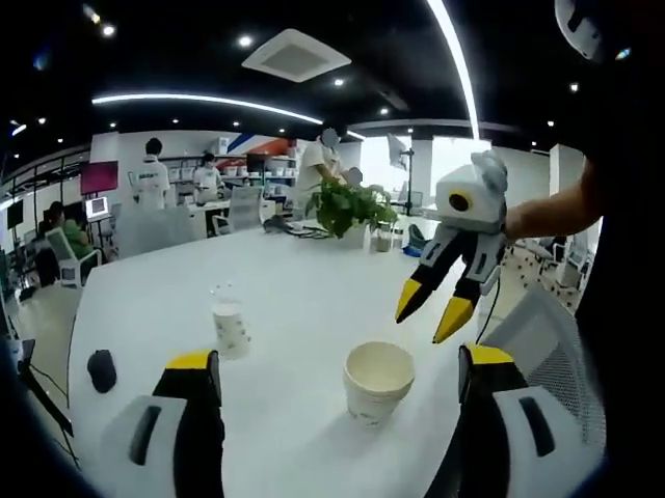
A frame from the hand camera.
Prompt: In this picture, how far from the camera is the spot at pixel (171, 346)? Tell me briefly.
Response: Roughly 297 millimetres.

Prompt: Let me know the depth of the spot at pixel (311, 279). Tell me briefly.
Response: Estimated at 633 millimetres.

Prompt: Is the camera more than 10000 millimetres away from the spot at pixel (346, 109)?
Response: nope

Prompt: please estimate depth for the spot at pixel (366, 307)
Answer in a sentence.
Response: It's about 497 millimetres away.

Prompt: Is the spot at pixel (362, 119) out past 10000 millimetres from the camera?
Response: nope

Prompt: Measure how far the spot at pixel (304, 112) and the spot at pixel (171, 346) are from each other. Answer in a sentence.
Response: They're about 5420 millimetres apart.

Prompt: What's the distance to the spot at pixel (283, 362) from the camera position? Answer in a sentence.
Response: The camera is 317 millimetres from the spot at pixel (283, 362).

